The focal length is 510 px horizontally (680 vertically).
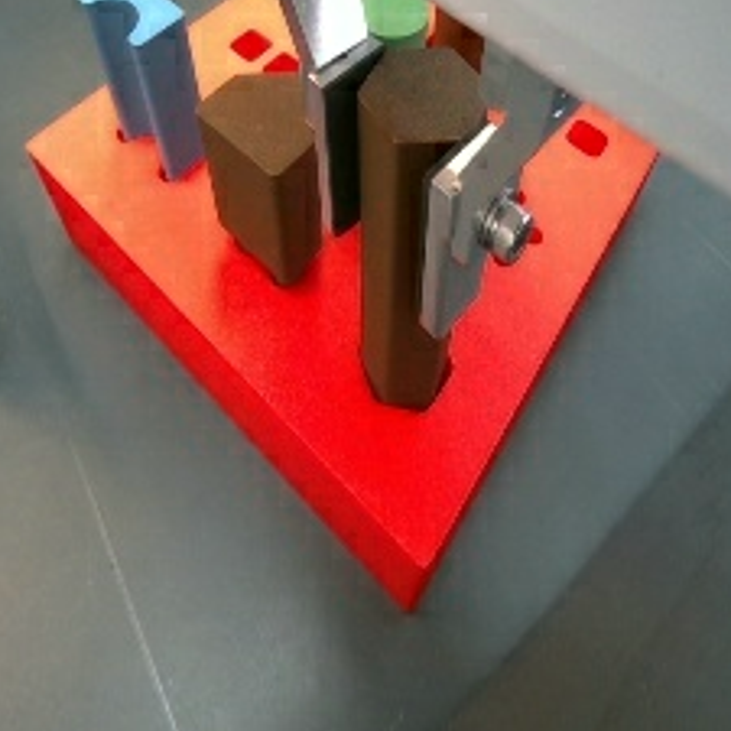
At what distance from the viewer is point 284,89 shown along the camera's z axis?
0.181 m

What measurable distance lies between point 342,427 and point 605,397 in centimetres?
14.1

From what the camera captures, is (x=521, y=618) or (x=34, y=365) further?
(x=34, y=365)

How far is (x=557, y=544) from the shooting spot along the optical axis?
21.6cm

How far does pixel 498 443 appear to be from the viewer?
186mm

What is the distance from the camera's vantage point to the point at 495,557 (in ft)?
0.699

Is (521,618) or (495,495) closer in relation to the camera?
(521,618)

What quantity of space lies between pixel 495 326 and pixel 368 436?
0.067 meters

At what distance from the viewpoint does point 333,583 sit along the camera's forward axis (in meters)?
0.207

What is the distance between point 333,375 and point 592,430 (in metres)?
0.131

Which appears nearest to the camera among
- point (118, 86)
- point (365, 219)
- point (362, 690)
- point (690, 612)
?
point (365, 219)

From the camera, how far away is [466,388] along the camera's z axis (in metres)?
0.189

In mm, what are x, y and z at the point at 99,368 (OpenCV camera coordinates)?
(-127, 1, 244)

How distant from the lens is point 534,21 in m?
0.069

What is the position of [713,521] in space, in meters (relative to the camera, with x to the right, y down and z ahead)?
(0.133, 0.045, 0.191)

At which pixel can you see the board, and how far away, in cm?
(310,375), 18.8 cm

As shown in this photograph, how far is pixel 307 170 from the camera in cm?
17.3

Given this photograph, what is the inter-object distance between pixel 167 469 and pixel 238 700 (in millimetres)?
79
